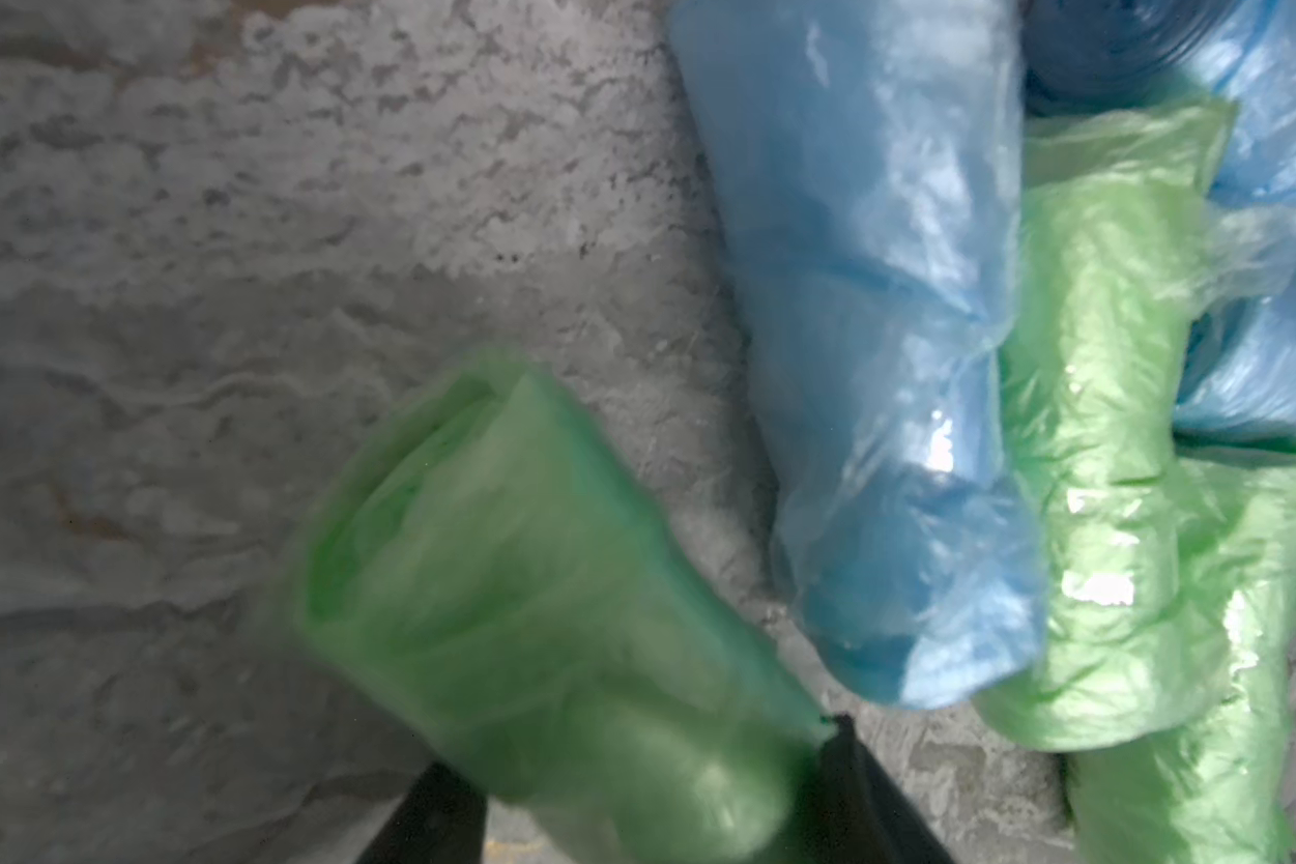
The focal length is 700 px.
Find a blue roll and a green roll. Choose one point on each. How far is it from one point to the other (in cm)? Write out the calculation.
Blue roll: at (846, 11), depth ≈ 7.7 cm
Green roll: at (1184, 831), depth ≈ 14.4 cm
Gap across the image ≈ 15.4 cm
Depth gap = 14.4 - 7.7 = 6.7 cm
Distance = √(gap across the image² + depth gap²) = √(15.4² + 6.7²) = 16.8 cm
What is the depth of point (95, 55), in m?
0.072
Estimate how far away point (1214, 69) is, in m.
0.103
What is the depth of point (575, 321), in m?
0.099
